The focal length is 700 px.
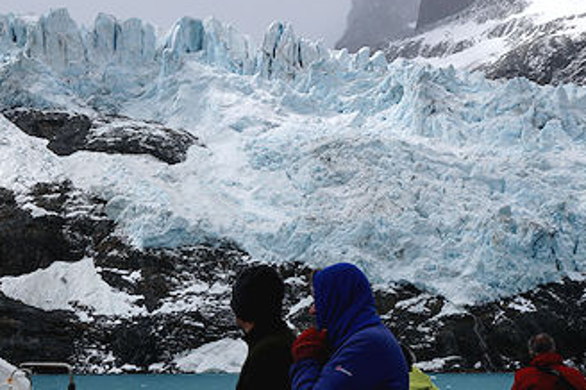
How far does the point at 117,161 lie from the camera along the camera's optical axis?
42.5m

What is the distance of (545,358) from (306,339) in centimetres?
306

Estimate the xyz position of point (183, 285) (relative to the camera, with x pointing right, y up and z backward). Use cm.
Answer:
(-580, -474, -3630)

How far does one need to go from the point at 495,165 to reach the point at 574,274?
7524 millimetres

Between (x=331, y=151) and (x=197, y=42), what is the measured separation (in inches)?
580

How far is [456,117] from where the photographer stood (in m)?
43.9

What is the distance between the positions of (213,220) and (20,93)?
1647 cm

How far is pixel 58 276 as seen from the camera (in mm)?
37367

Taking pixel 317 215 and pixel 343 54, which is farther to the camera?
pixel 343 54

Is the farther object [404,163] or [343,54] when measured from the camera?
[343,54]

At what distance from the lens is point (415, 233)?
3568 cm

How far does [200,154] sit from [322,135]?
7.85 m

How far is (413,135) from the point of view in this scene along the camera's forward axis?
43.4 meters

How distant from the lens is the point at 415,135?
143ft

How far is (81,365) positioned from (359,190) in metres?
16.9

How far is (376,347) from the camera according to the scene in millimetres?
1880

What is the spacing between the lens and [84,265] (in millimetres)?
38050

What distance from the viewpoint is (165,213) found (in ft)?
123

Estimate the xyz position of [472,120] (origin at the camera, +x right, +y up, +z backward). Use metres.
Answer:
(11.17, 4.63, -44.54)

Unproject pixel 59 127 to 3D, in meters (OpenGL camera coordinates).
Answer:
(-15.38, 4.42, -45.16)

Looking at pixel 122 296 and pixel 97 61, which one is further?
pixel 97 61
